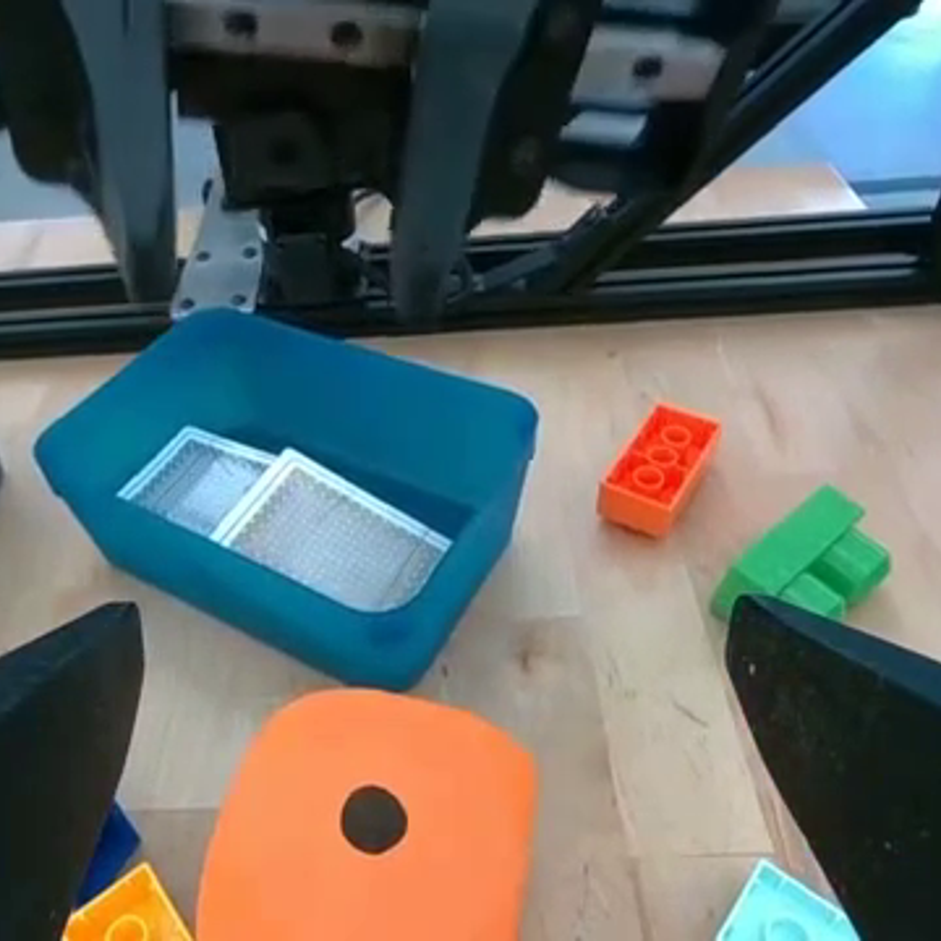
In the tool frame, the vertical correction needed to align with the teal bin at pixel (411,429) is 56 millimetres down.
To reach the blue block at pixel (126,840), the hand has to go left.
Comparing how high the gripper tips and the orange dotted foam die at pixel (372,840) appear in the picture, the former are higher.
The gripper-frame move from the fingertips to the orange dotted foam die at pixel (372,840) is 5 millimetres left, 102 millimetres down and 72 millimetres forward.
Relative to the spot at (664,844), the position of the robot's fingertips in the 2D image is higher.
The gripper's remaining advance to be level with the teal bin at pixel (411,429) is 276 millimetres.
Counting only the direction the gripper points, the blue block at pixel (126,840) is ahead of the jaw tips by 134 millimetres.
